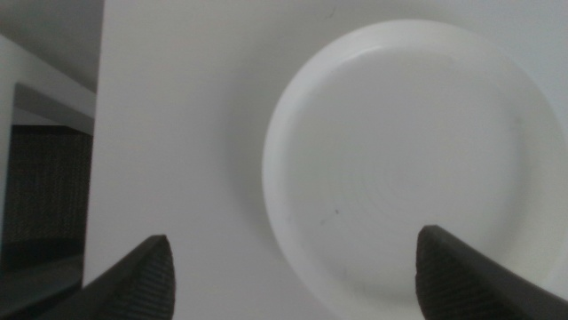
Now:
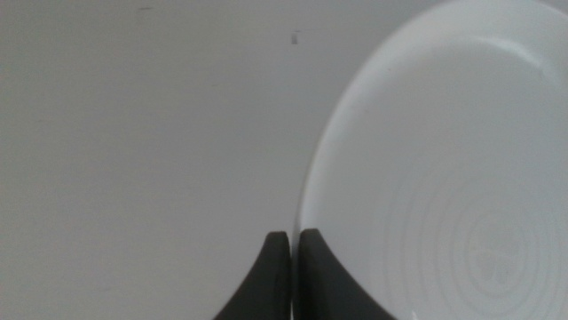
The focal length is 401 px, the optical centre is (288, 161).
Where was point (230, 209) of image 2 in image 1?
out of view
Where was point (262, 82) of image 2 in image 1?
out of view
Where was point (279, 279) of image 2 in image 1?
on the gripper
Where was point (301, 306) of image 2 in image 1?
on the gripper
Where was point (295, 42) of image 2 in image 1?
out of view
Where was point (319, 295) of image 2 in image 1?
on the gripper
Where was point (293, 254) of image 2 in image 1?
on the gripper
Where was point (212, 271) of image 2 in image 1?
out of view
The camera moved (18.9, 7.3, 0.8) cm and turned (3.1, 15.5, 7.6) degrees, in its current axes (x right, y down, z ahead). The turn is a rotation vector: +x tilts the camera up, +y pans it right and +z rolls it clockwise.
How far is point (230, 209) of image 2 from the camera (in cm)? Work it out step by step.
Match in image 1: out of view, so can't triangulate
Estimated depth ≈ 27.6 cm
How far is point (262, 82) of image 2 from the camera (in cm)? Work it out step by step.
Match in image 1: out of view, so can't triangulate
Estimated depth ≈ 30.5 cm
